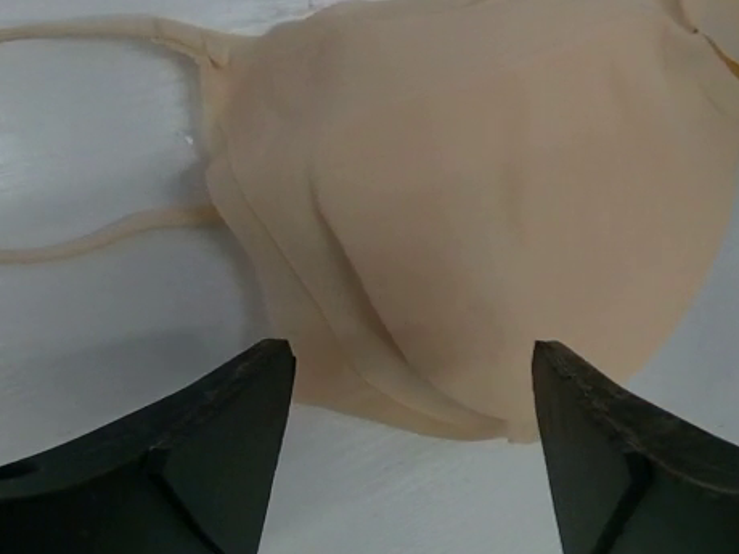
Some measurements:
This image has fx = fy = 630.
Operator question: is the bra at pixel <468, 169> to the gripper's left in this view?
No
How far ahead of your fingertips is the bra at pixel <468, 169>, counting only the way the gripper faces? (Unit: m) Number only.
0.045
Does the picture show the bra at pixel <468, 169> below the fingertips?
No
